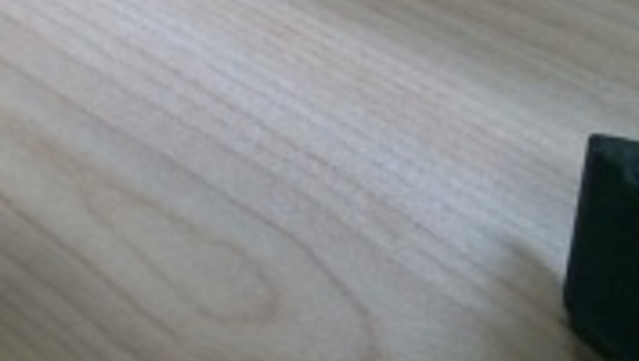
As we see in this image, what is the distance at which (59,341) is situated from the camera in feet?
0.322

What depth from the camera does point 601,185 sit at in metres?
0.086

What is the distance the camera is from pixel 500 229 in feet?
0.367

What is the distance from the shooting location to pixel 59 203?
0.106m

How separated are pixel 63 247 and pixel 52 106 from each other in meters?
0.022

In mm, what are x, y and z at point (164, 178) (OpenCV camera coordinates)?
(-22, 0, 109)

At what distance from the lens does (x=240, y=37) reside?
12.1 centimetres

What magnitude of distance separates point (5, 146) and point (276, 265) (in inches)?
1.68

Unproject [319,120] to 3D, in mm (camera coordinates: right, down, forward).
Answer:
(0, -9, 116)

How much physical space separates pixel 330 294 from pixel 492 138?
0.110ft

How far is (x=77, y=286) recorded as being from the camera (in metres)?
0.101

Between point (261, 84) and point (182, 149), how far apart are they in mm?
16

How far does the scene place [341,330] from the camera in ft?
0.339

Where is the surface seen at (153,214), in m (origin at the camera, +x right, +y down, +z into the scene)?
(-0.023, 0.005, 0.107)

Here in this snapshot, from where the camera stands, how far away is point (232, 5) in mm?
123

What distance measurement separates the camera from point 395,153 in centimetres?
11.5

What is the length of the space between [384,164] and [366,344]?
0.084ft
